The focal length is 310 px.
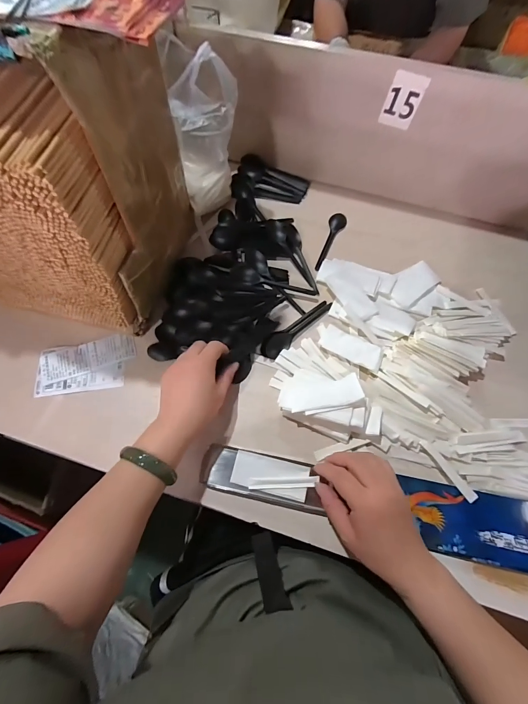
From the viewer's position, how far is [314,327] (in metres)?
0.50

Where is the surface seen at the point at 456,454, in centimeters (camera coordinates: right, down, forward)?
(25.2, 13.5, 40.8)

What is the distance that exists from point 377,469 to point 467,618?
0.14m

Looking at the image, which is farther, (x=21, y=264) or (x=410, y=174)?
(x=410, y=174)

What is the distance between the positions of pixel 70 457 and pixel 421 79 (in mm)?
717

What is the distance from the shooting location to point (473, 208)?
0.56 metres

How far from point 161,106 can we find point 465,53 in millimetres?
857

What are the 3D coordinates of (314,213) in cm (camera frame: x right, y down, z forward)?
(9.7, -26.3, 59.2)

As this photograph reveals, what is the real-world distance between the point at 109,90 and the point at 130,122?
0.04 metres

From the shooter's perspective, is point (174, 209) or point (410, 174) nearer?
point (174, 209)

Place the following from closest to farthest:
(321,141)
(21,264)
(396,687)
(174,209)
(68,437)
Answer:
(396,687) → (21,264) → (68,437) → (174,209) → (321,141)

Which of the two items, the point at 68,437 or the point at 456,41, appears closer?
the point at 68,437

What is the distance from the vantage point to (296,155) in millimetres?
587

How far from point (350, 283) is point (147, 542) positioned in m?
0.93

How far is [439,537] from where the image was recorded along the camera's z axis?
0.38m

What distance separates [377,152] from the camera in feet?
1.82

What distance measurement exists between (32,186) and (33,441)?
33.3cm

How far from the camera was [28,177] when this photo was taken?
0.887 ft

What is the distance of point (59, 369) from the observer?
0.46m

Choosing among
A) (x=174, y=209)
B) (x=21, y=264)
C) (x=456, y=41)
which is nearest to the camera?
(x=21, y=264)

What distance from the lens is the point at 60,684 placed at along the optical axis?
22.2 cm

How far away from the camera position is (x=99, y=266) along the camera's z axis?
0.35 metres

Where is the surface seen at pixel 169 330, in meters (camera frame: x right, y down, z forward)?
(-0.145, -0.033, 0.474)
